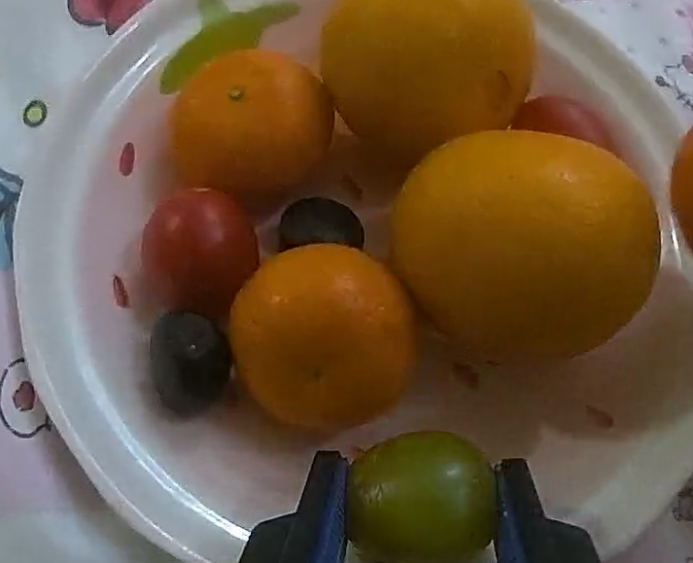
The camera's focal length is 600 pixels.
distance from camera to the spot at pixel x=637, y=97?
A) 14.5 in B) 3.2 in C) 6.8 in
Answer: C
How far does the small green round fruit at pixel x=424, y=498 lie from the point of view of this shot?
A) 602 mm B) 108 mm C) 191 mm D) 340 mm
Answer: B
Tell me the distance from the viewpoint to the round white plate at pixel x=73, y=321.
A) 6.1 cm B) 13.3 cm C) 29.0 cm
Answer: B
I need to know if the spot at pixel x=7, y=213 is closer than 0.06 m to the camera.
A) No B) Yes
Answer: A
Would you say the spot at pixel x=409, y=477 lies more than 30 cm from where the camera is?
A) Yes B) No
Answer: B
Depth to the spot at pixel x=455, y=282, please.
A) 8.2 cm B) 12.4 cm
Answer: B
